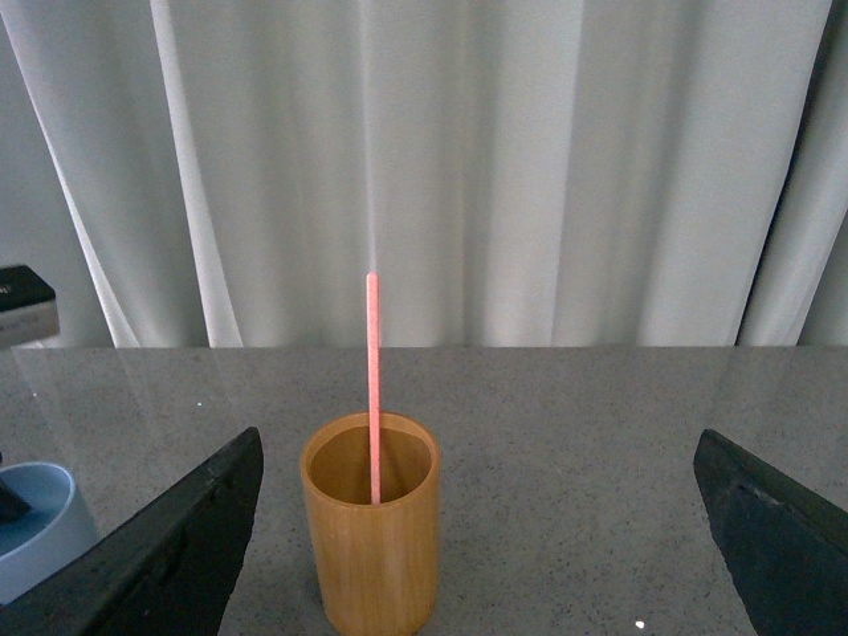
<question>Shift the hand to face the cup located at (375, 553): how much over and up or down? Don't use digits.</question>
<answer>one inch left, then seven inches down</answer>
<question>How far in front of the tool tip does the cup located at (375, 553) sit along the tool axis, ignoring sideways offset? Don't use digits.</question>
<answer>five inches</answer>
